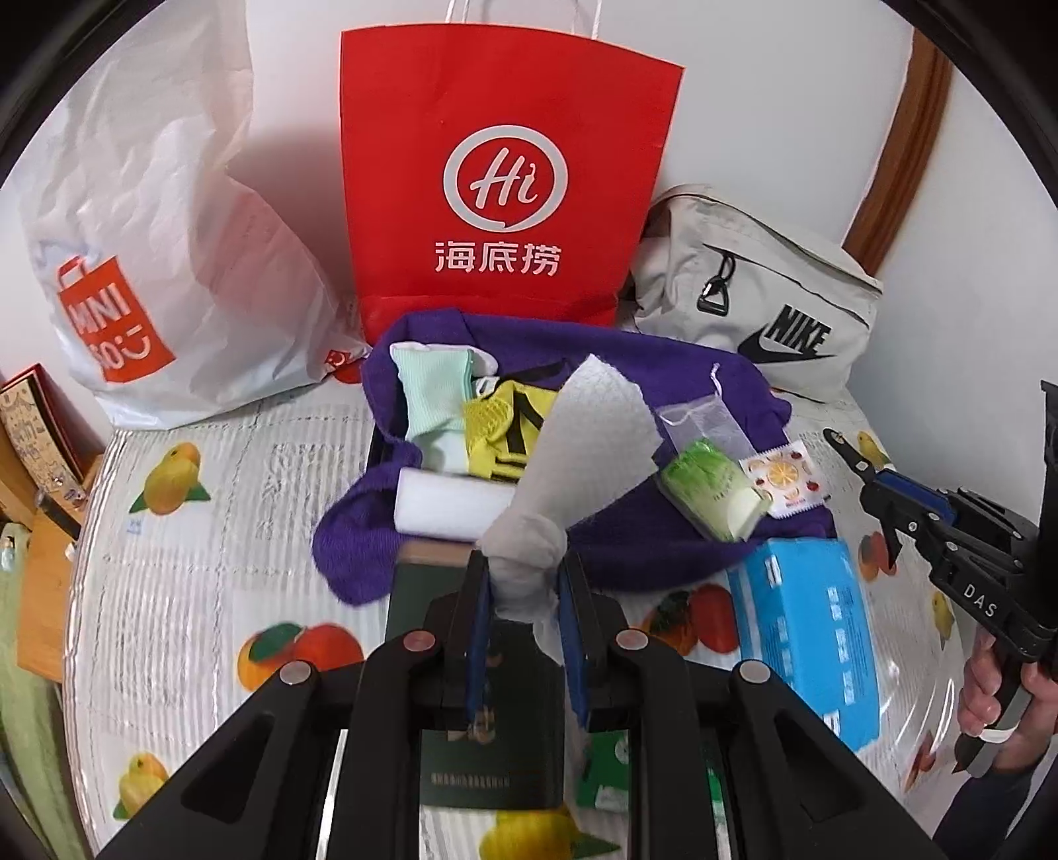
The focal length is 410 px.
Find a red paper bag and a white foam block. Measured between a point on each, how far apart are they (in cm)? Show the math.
Red paper bag: pixel (503, 185), depth ≈ 23.3 cm
White foam block: pixel (449, 507), depth ≈ 18.9 cm
Difference across the image ≈ 21.2 cm
Depth difference = 23.3 − 18.9 = 4.4 cm
Total distance = √(difference across the image² + depth difference²) = √(21.2² + 4.4²) = 21.7 cm
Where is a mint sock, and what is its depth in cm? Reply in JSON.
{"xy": [432, 391], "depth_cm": 26.7}
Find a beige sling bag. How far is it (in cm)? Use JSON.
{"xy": [760, 298], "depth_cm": 32.3}
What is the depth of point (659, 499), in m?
0.283
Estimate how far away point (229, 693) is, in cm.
16.3
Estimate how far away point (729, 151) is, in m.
0.326
